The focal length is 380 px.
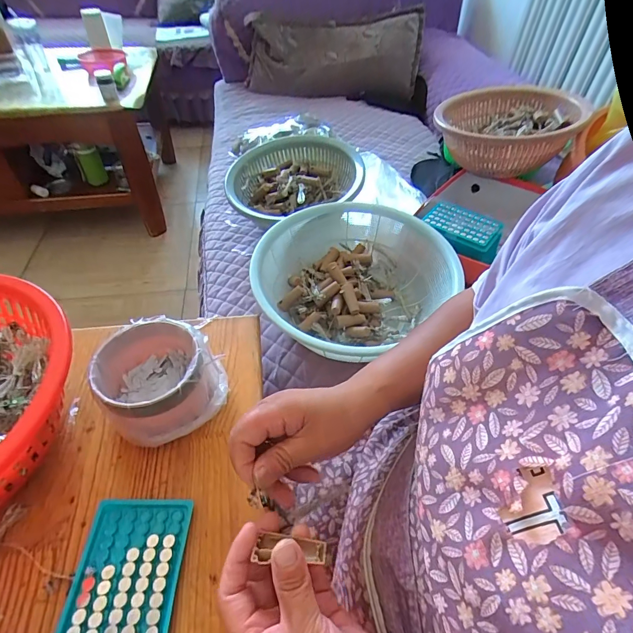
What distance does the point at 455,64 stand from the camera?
4.328ft

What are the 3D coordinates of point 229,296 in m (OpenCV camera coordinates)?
(-0.166, -0.038, 0.731)

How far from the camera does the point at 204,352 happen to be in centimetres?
44.0

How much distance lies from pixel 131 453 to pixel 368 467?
26.7 cm

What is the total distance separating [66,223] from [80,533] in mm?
1374

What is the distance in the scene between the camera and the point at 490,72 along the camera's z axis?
130.6 centimetres

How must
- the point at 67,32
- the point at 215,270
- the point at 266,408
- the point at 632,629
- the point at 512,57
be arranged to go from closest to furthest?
the point at 632,629
the point at 266,408
the point at 215,270
the point at 512,57
the point at 67,32

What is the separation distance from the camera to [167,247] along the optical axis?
161.6 centimetres

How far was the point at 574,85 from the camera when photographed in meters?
1.08

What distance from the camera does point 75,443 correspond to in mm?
438

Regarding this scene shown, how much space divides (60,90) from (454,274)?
5.346ft

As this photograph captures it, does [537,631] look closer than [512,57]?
Yes

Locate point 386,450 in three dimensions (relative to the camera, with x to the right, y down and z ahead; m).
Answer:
(0.074, 0.141, 0.403)

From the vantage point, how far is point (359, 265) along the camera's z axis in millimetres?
664

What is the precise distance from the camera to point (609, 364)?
0.18 meters

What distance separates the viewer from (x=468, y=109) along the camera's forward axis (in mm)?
826

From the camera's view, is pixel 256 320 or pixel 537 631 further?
pixel 256 320

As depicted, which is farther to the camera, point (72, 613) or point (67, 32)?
point (67, 32)

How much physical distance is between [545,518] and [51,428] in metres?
0.46

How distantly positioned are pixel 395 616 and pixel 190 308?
1.31m

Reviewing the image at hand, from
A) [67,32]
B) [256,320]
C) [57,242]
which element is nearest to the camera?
[256,320]

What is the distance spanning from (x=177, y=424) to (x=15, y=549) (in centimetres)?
17.6

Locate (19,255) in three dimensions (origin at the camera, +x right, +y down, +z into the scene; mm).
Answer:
(-1092, -223, 1402)
